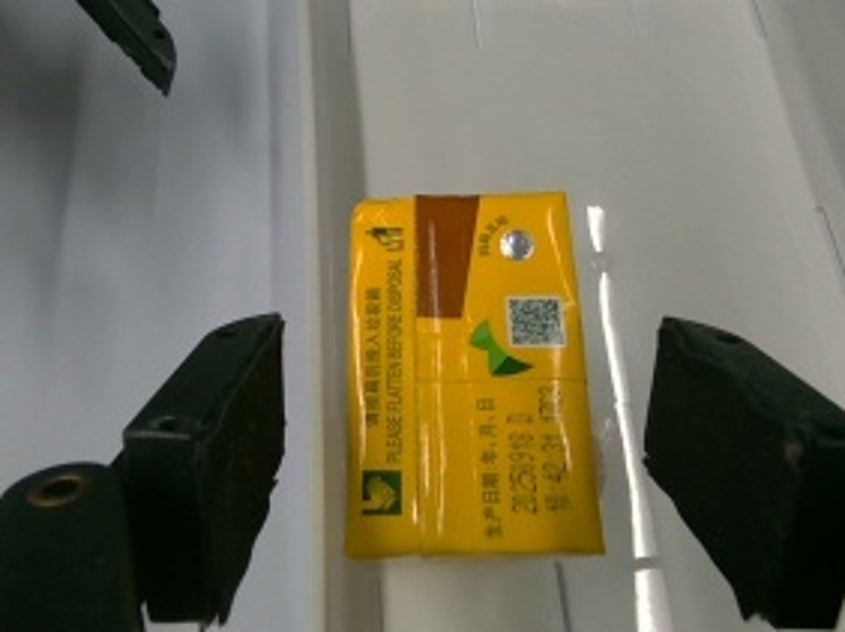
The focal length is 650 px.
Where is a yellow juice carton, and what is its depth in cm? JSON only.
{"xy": [471, 381], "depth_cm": 10.9}
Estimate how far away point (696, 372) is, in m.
0.09
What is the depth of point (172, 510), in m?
0.07
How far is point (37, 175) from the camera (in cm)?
25.1
